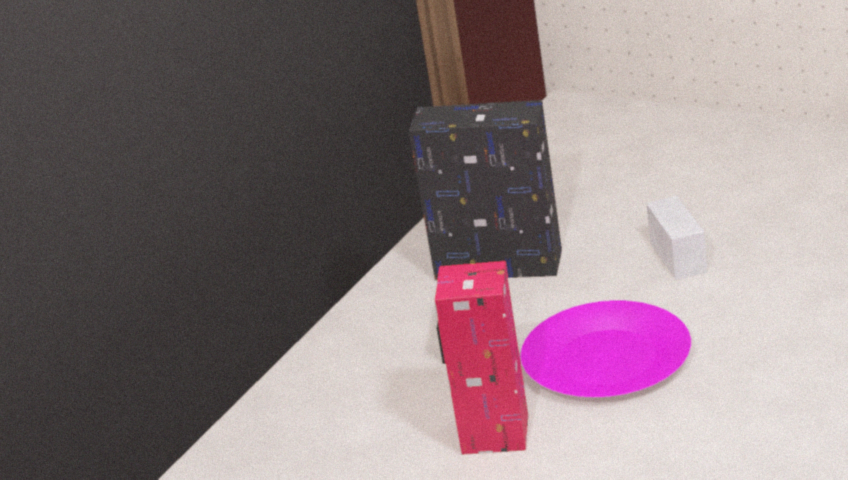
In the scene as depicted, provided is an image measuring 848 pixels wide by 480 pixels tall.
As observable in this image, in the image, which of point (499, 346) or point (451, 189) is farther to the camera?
point (451, 189)

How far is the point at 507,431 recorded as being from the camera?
2.028 metres

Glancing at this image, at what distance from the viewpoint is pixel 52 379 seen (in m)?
2.268

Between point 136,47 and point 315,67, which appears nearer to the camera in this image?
point 136,47

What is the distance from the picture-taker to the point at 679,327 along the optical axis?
85.47 inches

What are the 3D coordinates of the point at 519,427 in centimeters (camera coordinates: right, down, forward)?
(10.4, 20.3, 202.4)

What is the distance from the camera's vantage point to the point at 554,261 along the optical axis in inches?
91.65

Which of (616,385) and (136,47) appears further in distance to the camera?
(136,47)

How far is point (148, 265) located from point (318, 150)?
0.394 m

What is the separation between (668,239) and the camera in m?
2.276

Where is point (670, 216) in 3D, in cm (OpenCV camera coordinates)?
(30.5, -2.9, 230.6)

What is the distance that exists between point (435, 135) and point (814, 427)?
0.584 meters

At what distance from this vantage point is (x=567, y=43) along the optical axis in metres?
2.737

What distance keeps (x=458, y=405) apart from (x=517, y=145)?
15.07 inches

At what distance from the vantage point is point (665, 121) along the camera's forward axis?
265.3 cm

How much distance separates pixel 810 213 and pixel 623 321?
1.085ft

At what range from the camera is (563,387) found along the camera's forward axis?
2106mm

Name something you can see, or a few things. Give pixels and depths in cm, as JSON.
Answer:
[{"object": "box", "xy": [677, 238], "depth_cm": 226.1}]
